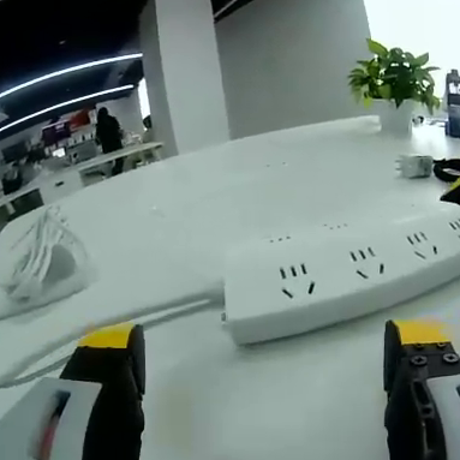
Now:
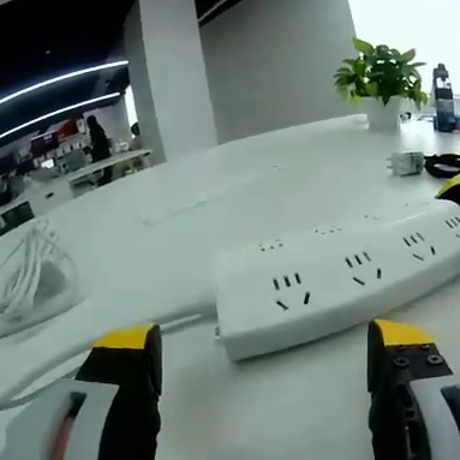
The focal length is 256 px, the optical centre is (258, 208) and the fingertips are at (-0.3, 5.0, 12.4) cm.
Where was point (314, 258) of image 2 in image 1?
[320, 251]
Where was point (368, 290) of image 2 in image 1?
[371, 284]
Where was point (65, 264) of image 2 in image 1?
[75, 249]
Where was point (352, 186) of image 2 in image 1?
[360, 186]
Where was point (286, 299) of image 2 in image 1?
[292, 288]
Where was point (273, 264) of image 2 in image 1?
[280, 255]
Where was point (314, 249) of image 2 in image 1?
[320, 242]
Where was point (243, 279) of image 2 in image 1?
[250, 268]
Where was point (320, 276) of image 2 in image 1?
[325, 268]
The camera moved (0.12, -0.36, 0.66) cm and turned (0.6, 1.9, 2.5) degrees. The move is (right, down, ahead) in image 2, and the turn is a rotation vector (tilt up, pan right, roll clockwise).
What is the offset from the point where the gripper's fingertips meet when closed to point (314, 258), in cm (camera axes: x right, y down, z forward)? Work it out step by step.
In image 1: (320, 251)
Lens distortion: small
Corrected for the turn = (320, 251) rotated by (-0.6, -1.9, -2.5) degrees = (313, 251)
Parallax in y = 251 - 258 = -7 px, too small to triangulate
Depth ≈ 15.1 cm
Right of the camera = (x - centre x) × depth / focal length = (314 - 258) × 15.1 / 256 = 3.3 cm
Down from the camera = (y - centre y) × depth / focal length = (258 - 208) × 15.1 / 256 = 2.9 cm
From the fingertips = (right, down, depth) - fingertips = (3.3, 2.9, 15.1) - (-0.3, 5.0, 12.4) = (3.6, -2.1, 2.7) cm
Between the fingers? no
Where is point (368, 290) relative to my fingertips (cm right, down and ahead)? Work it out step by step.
In image 1: (371, 284)
Lens distortion: too large to triangulate
Depth ≈ 12.5 cm
Right of the camera ≈ 6.0 cm
Down from the camera ≈ 4.4 cm
From the fingertips = (right, down, depth) - fingertips = (6.0, 4.4, 12.5) - (-0.3, 5.0, 12.4) = (6.3, -0.6, 0.1) cm
Between the fingers? no
